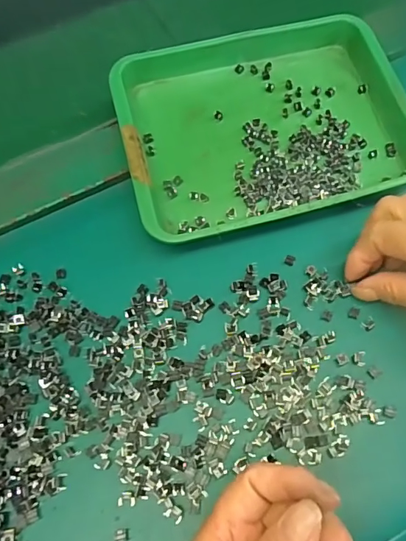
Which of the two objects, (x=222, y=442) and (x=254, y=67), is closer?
(x=222, y=442)

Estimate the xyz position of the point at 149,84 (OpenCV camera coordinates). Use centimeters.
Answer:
(-4.3, -15.1, 37.8)

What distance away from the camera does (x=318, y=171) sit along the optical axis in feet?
1.133

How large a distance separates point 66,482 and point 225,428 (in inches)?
3.80

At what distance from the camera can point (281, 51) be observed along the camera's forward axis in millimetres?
392

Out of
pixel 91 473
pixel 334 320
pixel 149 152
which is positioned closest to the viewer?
pixel 91 473

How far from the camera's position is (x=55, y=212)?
0.359 metres

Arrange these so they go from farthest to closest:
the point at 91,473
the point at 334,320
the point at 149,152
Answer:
the point at 149,152 > the point at 334,320 > the point at 91,473

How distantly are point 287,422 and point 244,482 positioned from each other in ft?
0.197

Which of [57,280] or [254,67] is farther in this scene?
[254,67]

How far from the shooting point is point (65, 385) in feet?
0.965

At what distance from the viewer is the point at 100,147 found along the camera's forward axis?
374 millimetres

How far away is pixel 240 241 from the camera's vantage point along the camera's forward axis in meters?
0.324

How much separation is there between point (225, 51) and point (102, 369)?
0.270 meters

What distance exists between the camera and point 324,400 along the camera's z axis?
0.911 ft

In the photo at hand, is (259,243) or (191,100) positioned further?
(191,100)

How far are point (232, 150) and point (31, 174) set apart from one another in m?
0.158

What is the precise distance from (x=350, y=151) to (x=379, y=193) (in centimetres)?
4.9

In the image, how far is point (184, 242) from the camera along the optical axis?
326 mm

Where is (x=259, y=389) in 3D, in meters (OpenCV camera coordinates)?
(0.035, 0.073, 0.283)

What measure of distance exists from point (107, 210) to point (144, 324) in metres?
0.097

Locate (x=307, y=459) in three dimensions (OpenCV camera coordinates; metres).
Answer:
(0.060, 0.109, 0.265)

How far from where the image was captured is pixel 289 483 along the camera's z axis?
21.3 cm
